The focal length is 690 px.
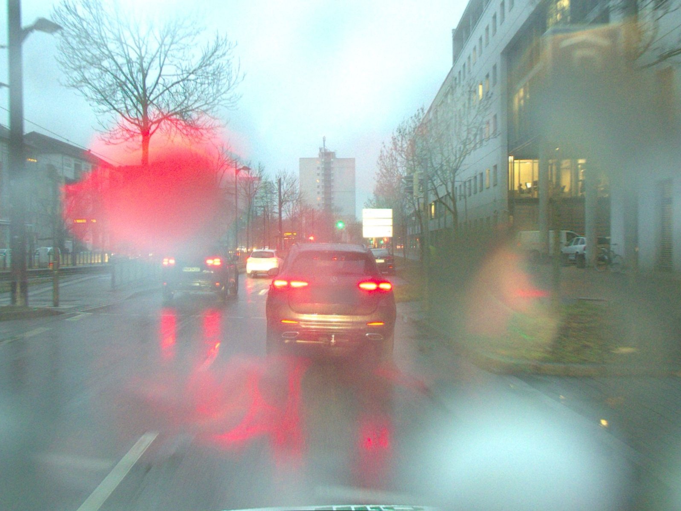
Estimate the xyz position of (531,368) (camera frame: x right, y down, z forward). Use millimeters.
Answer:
(2503, 1420, 9047)

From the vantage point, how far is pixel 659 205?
23639 mm

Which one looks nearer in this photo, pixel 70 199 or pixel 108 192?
pixel 70 199

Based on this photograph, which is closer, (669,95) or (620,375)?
(620,375)

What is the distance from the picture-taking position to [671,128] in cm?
2253

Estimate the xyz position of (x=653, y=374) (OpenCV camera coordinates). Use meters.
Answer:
(3.74, 1.35, 8.25)

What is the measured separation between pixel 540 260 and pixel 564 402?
35.2 meters

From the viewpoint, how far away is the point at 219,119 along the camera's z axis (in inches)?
1004

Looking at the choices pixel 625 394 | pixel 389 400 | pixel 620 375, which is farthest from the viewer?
pixel 389 400

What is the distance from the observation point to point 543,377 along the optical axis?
29.1 feet

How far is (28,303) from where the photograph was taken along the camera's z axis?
50.0ft

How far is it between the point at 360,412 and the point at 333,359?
0.74 metres

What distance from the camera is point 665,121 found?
23.0 metres

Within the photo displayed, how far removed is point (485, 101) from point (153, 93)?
12.6 m

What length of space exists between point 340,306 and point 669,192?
18657 mm

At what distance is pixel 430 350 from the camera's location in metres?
8.96

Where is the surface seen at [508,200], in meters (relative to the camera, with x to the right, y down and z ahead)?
(11.70, -3.65, 48.05)

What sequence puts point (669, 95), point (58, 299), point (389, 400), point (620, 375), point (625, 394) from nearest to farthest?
point (625, 394)
point (620, 375)
point (389, 400)
point (58, 299)
point (669, 95)

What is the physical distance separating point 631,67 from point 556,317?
4620 millimetres

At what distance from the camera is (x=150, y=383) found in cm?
785

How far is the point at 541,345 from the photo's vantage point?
32.4ft

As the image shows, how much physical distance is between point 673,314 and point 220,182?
101 ft

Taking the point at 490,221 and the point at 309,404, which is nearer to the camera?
the point at 309,404
